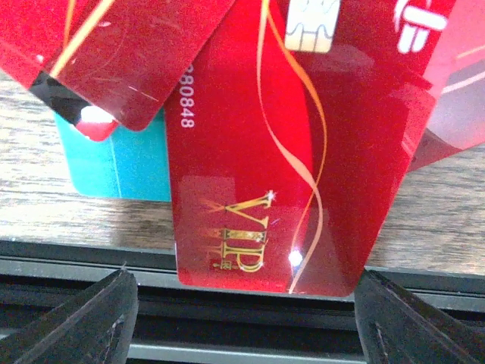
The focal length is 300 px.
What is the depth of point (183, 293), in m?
0.118
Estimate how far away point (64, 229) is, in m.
0.081
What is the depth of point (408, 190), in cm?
7.3
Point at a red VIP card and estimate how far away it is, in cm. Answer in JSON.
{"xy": [292, 144], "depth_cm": 6.4}
